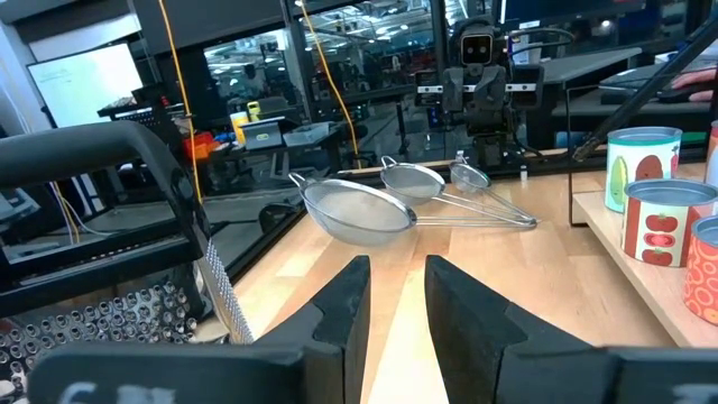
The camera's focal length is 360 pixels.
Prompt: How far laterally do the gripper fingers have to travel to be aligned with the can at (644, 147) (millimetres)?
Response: Best guess: 279 millimetres right.

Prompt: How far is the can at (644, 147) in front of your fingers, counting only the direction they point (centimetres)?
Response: 27.2 centimetres in the pointing direction.

